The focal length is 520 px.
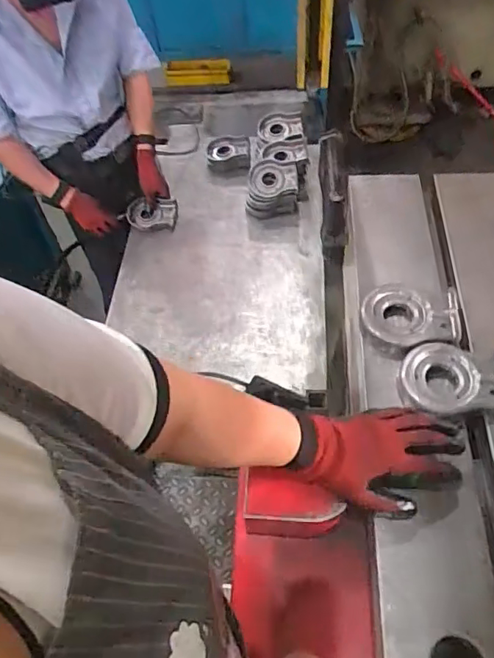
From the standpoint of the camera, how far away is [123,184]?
1354 millimetres

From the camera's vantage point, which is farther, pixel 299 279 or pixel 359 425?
pixel 299 279

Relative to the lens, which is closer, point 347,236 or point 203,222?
point 347,236

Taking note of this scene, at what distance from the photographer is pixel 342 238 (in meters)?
0.91

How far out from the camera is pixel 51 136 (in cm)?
125.6

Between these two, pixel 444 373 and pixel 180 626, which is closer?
pixel 180 626

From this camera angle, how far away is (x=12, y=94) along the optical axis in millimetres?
1172

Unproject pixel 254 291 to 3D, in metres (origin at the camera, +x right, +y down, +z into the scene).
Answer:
(0.018, -0.089, 1.213)

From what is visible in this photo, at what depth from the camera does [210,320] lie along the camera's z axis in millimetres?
1238

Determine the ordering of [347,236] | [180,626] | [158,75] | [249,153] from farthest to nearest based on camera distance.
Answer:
[158,75] > [249,153] > [347,236] > [180,626]

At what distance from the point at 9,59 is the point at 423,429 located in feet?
3.65

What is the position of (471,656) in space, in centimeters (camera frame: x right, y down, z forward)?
(21.6, 31.5, 49.6)

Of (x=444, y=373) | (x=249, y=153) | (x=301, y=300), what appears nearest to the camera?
(x=444, y=373)

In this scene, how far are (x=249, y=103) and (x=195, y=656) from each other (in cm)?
274.0

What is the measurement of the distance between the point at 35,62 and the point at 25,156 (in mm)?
238

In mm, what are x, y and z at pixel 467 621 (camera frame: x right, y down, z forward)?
(219, 291, 513)

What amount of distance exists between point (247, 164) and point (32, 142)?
1.837 ft

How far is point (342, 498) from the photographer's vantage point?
548mm

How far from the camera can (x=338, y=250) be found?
0.94 metres

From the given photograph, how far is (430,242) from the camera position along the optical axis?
85.3 cm

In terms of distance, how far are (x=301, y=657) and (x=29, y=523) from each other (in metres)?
0.42

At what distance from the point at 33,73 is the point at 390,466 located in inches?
43.08

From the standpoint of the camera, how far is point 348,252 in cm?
92.8
